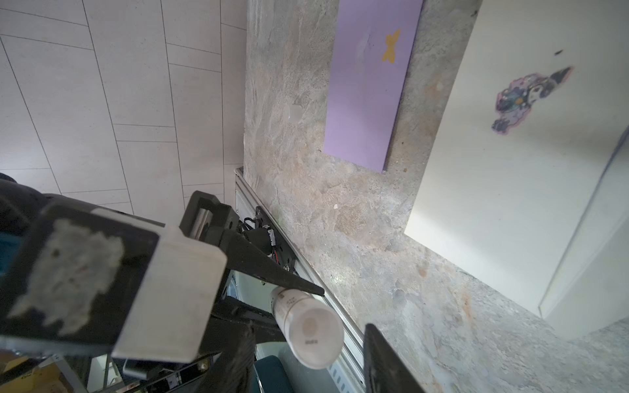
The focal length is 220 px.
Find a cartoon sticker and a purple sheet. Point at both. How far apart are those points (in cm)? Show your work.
Cartoon sticker: at (524, 98), depth ≈ 14.2 cm
Purple sheet: at (371, 85), depth ≈ 23.6 cm
Offset across the image ≈ 9.0 cm
Depth offset = 23.6 - 14.2 = 9.4 cm
Straight-line distance = √(offset across the image² + depth offset²) = √(9.0² + 9.4²) = 13.0 cm
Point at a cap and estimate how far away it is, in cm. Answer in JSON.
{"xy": [314, 335], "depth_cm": 10.0}
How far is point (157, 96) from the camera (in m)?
0.548
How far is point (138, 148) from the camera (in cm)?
57.8
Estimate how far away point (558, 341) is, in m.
0.144
